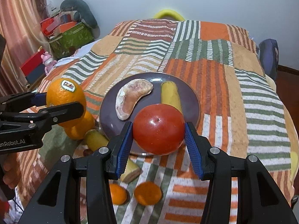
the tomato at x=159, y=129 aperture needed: 4.5 cm
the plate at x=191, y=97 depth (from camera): 26.0 cm
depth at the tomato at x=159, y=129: 10.1 cm
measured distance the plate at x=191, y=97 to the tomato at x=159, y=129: 17.3 cm
